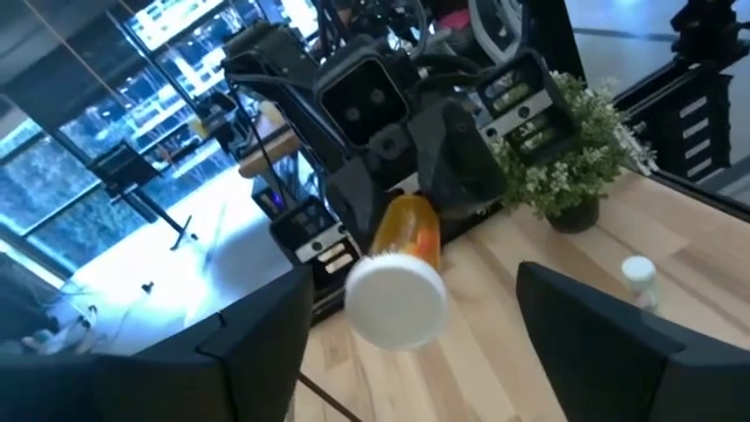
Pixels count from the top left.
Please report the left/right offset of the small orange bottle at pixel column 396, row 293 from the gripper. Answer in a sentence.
The TCP must translate sideways to align with the small orange bottle at pixel column 396, row 293, by 5 mm left.
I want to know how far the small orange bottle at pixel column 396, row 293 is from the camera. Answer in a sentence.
The range from the camera to the small orange bottle at pixel column 396, row 293 is 99 mm.
